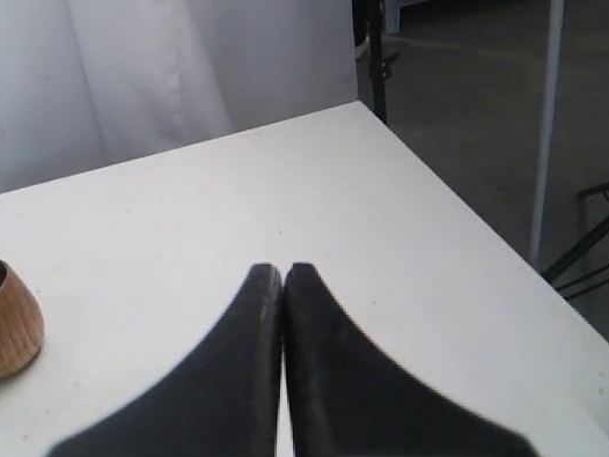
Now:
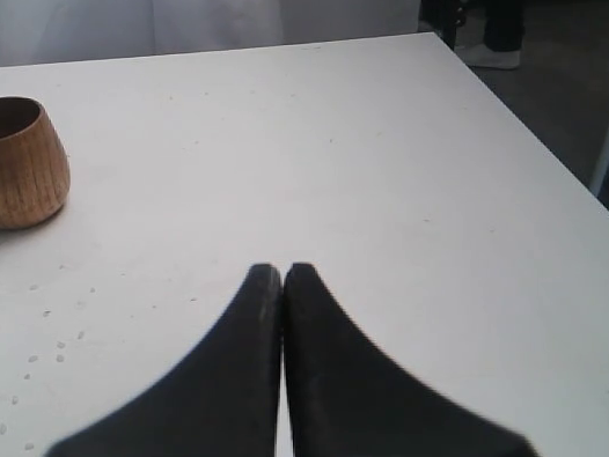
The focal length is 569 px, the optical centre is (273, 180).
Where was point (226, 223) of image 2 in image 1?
[192, 338]
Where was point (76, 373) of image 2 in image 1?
out of view
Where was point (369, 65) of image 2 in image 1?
[303, 144]
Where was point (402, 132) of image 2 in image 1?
[339, 212]
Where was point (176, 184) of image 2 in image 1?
[142, 304]
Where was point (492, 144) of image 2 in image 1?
[419, 211]
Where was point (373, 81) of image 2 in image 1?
[308, 161]
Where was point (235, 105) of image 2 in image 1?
[186, 209]
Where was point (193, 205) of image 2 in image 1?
[160, 323]
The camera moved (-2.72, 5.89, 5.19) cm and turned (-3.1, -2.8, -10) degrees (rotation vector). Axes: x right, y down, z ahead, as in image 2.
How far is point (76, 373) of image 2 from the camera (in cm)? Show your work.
Same point in image 1: out of view, so can't triangulate
Depth by eye ≈ 31.6 cm
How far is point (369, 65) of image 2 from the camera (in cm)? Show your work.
Same point in image 1: (303, 144)
Lens distortion: small
With the camera's turn undone = (303, 144) rotated by (3.1, 2.8, 10) degrees = (340, 121)
Disparity in y = 121 − 65 = 56 px
Pixels from centre = 121 − 180 = -59 px
Depth = (focal length × move down − pixels from centre × move ahead) / disparity = (569 × 5.89 − (-59) × 5.19) / 56 = (3351.41 − (-306.21)) / 56 = 3657.62 / 56 = 65.3 cm
